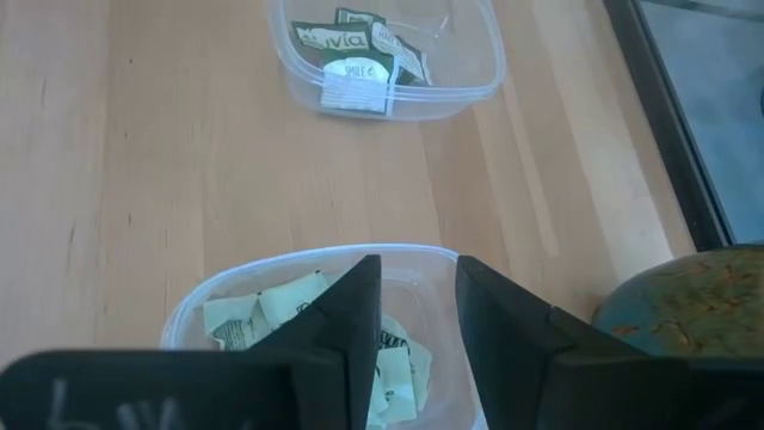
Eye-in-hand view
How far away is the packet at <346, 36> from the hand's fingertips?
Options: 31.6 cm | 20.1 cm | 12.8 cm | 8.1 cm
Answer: 20.1 cm
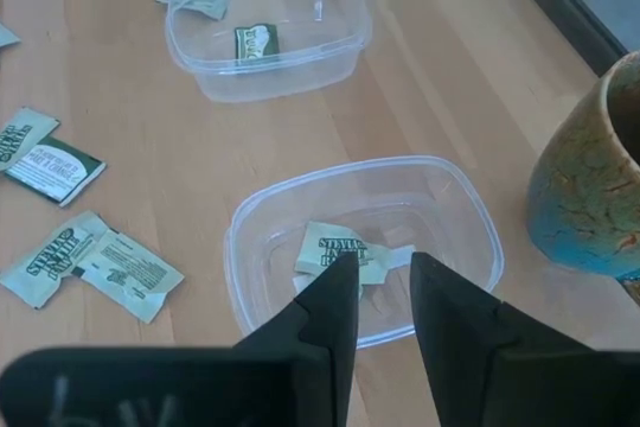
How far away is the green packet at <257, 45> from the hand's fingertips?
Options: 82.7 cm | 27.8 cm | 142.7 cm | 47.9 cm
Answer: 27.8 cm
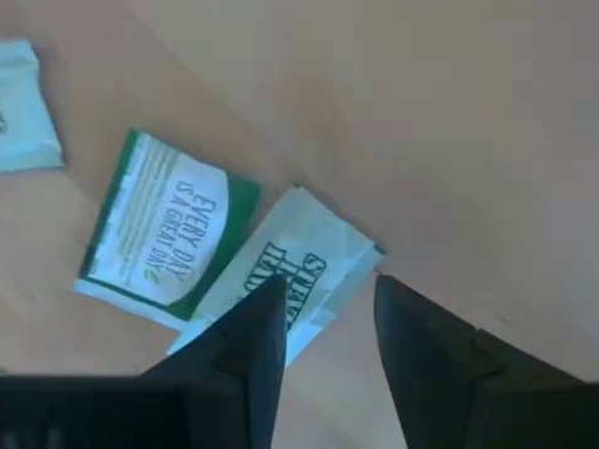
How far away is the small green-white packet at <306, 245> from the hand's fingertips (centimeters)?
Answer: 1.9 cm
